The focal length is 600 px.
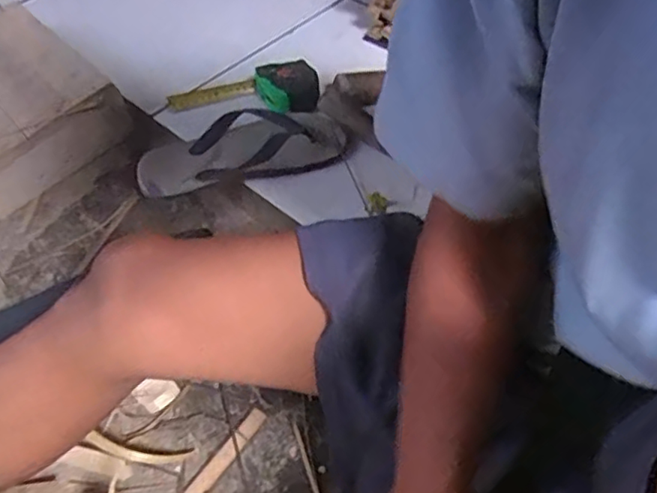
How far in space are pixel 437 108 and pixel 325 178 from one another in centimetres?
41.3

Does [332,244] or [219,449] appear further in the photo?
[219,449]

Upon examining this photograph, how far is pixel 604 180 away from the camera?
25.0cm

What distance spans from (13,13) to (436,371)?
800mm

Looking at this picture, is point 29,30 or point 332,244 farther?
point 29,30

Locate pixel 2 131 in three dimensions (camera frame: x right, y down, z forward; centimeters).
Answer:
(-38.6, -13.6, 70.3)

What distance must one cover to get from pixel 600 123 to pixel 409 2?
0.112m

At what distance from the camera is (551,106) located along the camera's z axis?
254 millimetres

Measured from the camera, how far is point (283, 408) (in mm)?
600

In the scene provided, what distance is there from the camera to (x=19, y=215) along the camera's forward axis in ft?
2.479

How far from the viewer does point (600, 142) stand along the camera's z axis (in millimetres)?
243

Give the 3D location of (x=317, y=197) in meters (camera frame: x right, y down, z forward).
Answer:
(-0.013, -0.059, 0.725)

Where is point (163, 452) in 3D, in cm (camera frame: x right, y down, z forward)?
(-15.6, 19.5, 56.4)

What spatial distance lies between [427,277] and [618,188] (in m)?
0.164

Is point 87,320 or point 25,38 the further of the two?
point 25,38

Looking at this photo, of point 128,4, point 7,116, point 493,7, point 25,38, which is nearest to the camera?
point 493,7

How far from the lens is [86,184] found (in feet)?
2.617

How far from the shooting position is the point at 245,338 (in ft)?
1.529

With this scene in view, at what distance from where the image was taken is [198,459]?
0.574 m

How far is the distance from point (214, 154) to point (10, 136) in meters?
0.240

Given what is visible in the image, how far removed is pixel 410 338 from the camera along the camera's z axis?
1.311 ft

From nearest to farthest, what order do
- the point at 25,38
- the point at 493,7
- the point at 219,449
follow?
the point at 493,7 → the point at 219,449 → the point at 25,38

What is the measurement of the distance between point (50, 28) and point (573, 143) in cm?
83.6
